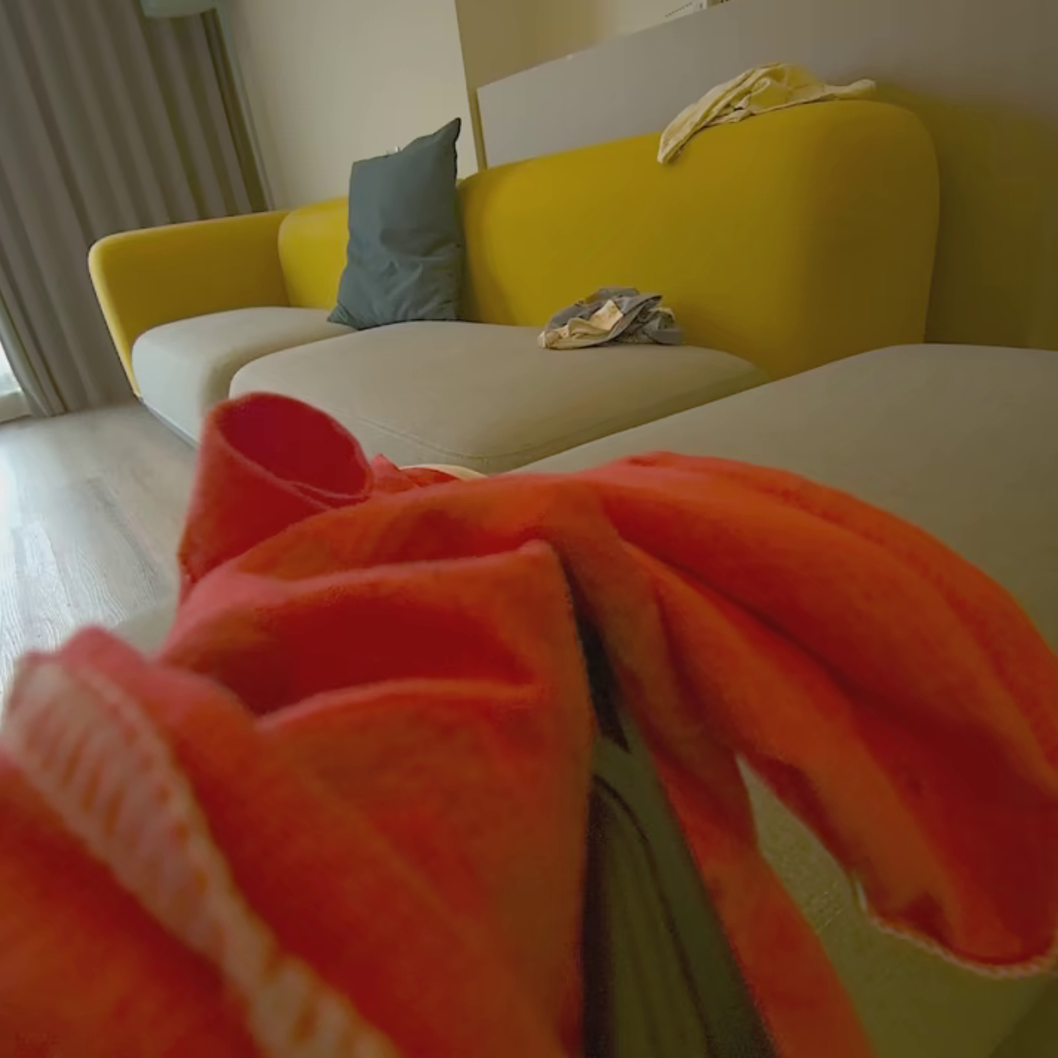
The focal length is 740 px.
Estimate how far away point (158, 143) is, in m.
3.090
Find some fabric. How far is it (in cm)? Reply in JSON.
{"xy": [71, 95], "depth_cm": 286.4}
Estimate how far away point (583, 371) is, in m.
0.989
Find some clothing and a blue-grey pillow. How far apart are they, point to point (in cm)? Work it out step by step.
Clothing: at (626, 313), depth ≈ 110.6 cm
Blue-grey pillow: at (401, 281), depth ≈ 169.1 cm
Gap in the image plane ≈ 50.5 cm
Depth gap = 169.1 - 110.6 = 58.5 cm
Distance = √(gap in the image plane² + depth gap²) = √(50.5² + 58.5²) = 77.3 cm
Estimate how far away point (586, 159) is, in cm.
132.7
